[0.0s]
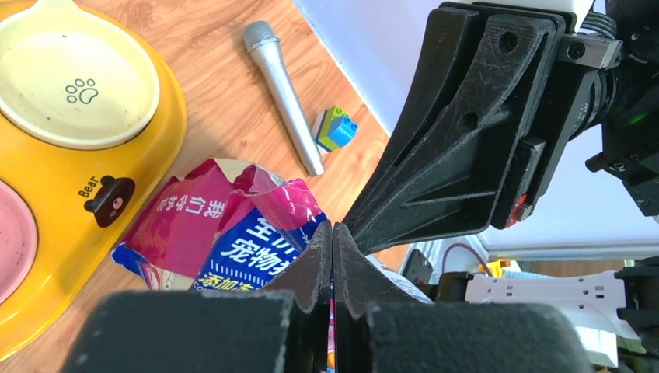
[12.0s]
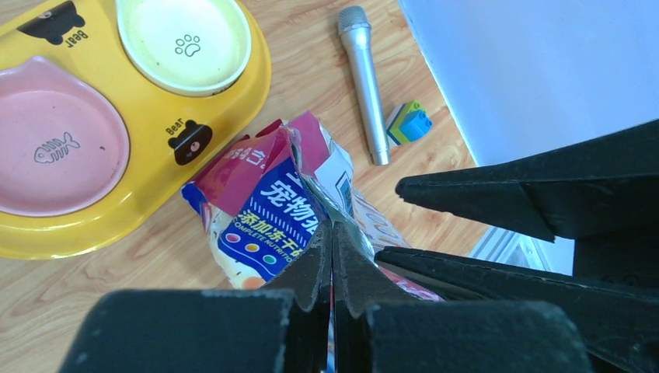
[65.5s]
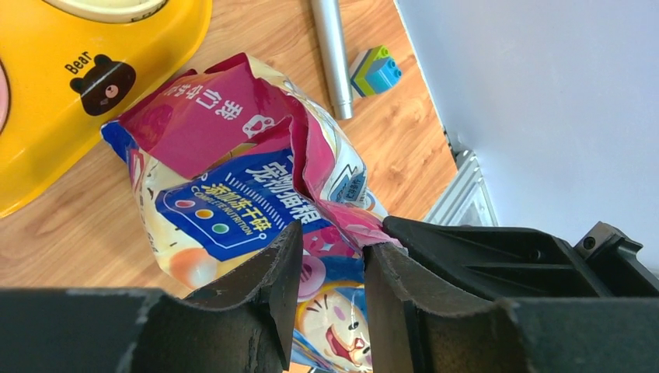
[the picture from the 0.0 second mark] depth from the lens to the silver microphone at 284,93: 48.6 cm
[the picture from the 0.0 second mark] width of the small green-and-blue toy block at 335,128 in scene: 6.6 cm
